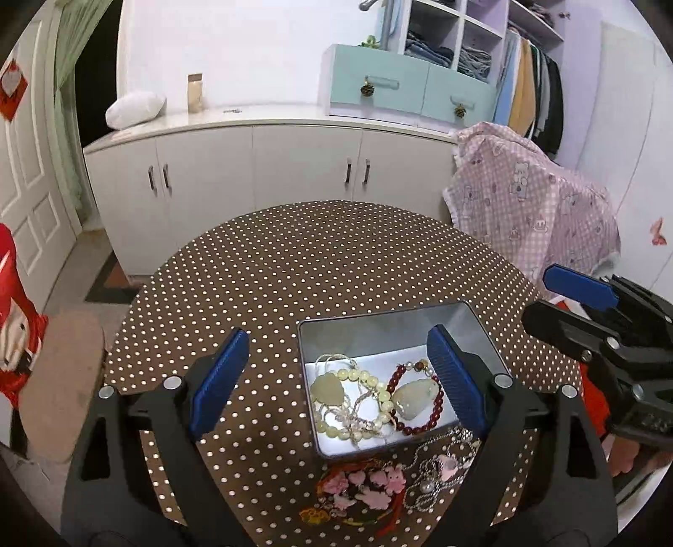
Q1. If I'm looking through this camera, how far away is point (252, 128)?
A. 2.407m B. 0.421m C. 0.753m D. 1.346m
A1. C

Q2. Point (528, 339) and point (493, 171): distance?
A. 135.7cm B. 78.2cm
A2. B

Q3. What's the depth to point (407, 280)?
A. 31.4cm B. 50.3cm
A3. A

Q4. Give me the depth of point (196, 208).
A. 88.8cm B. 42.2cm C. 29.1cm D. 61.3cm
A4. A

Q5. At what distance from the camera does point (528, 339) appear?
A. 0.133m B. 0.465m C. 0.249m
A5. C

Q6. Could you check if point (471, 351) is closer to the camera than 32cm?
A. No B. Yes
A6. B

